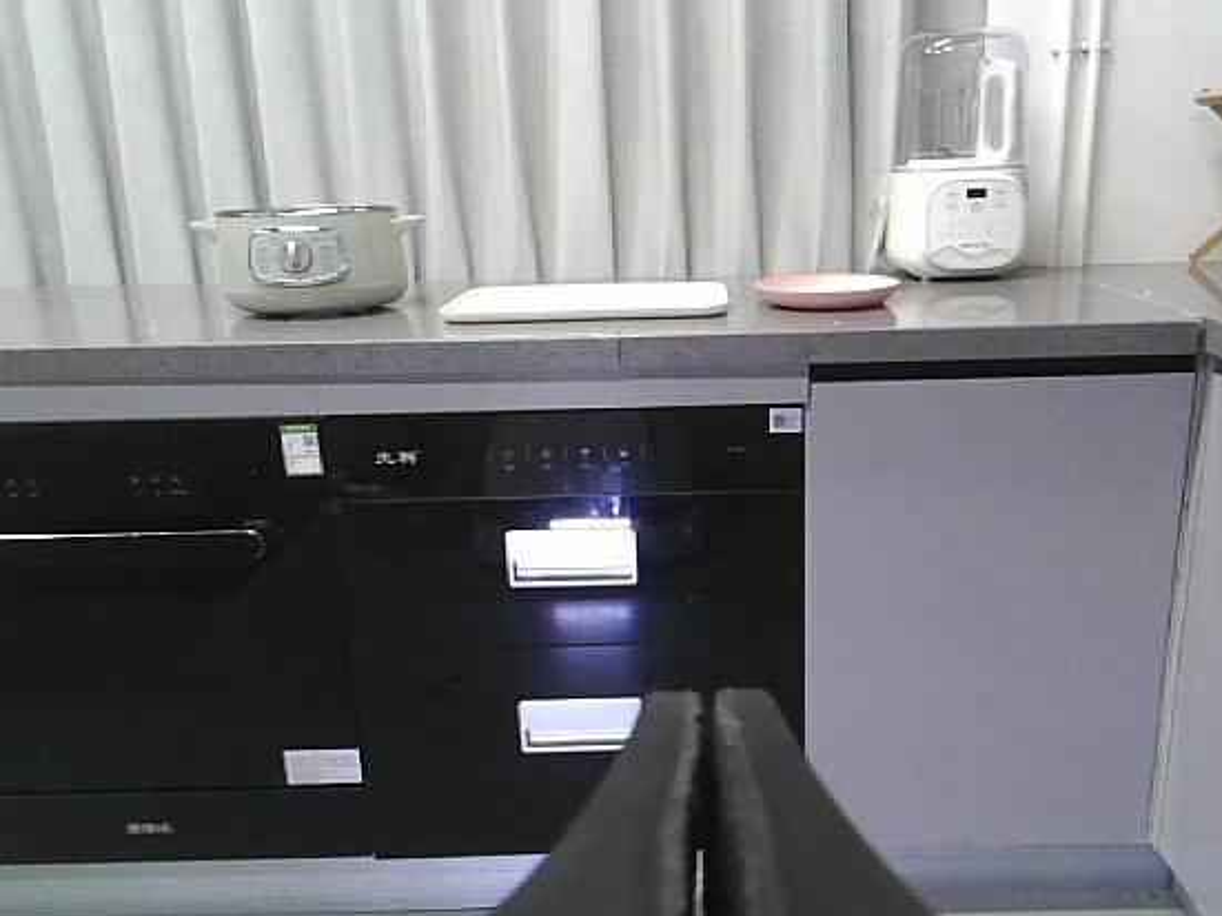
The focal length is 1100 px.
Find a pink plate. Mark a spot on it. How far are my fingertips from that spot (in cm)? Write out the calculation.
Where the fingertips would meet: pixel (711, 771), depth ≈ 12.0 cm
Pink plate: pixel (790, 289), depth ≈ 154.4 cm
Forward = object depth − fingertip depth = 154.4 − 12.0 = 142.4 cm
Right of the fingertips ≈ 11.2 cm
Down from the fingertips ≈ -32.3 cm
Straight-line distance = √(forward² + right² + down²) = √(142.4² + 11.2² + (-32.3)²) = 146.4 cm
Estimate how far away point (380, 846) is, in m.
1.509
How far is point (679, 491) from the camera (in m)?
1.353
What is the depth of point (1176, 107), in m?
1.800
